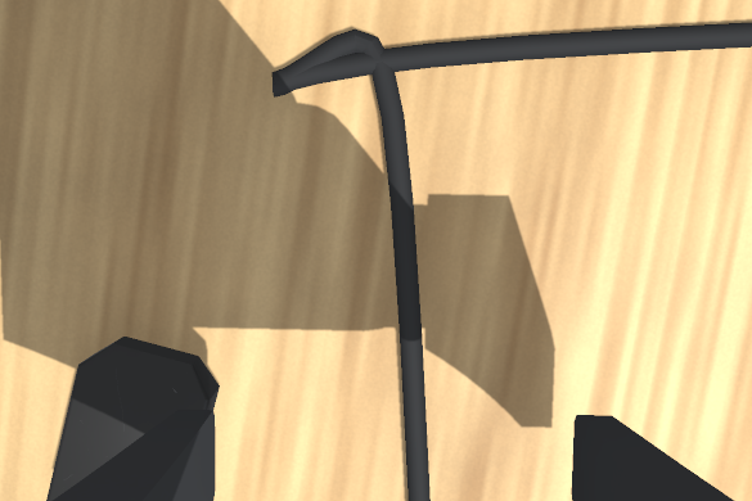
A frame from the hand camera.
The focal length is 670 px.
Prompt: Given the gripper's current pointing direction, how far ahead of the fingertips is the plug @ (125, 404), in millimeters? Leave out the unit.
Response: 12

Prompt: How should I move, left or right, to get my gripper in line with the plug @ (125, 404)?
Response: left

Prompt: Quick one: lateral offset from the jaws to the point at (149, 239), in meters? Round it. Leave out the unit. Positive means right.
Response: -0.05

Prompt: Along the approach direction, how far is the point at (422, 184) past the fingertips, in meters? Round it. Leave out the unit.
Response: 0.02

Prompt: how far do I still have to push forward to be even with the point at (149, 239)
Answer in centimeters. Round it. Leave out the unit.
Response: 2

